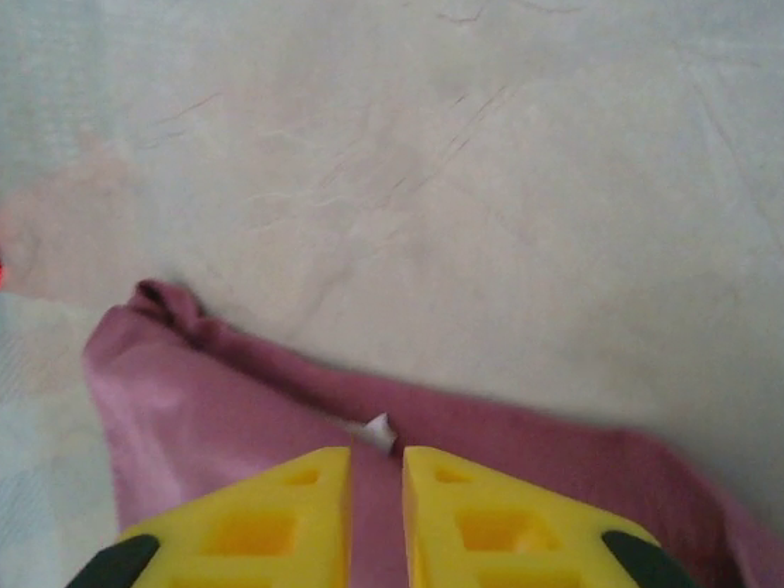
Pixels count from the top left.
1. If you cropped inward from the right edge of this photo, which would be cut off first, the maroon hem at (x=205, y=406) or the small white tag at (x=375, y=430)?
The small white tag
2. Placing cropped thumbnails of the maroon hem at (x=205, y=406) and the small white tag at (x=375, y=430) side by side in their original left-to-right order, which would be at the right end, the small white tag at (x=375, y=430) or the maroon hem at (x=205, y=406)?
The small white tag
